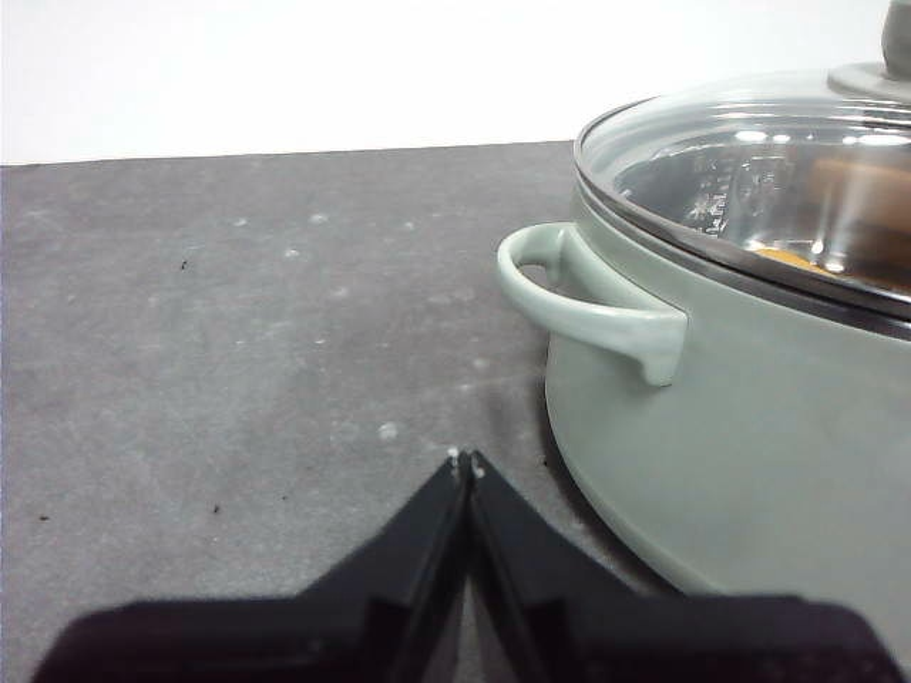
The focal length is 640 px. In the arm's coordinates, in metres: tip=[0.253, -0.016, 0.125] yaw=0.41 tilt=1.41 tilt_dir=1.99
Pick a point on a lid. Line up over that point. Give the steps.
Lid: at (769, 172)
Spot straight below the gripper: below the picture
Offset right in the picture ~ 0.149 m
Offset up in the picture ~ 0.218 m
Picture right, in the arm's axes = (cos(yaw), sin(yaw)) = (cos(0.41), sin(0.41)) = (0.917, 0.399)
Picture up, in the arm's axes = (-sin(yaw), cos(yaw)) = (-0.399, 0.917)
Move = offset right * picture right + offset up * picture up = 0.149 * (0.917, 0.399) + 0.218 * (-0.399, 0.917) = (0.050, 0.259) m
Target = tip + move = (0.253, -0.016) + (0.050, 0.259) = (0.303, 0.243) m
Length of the move = sqrt(0.050**2 + 0.259**2) = 0.264 m
Lined up to begin with (within 0.02 m)? 0.264 >= 0.02, so no
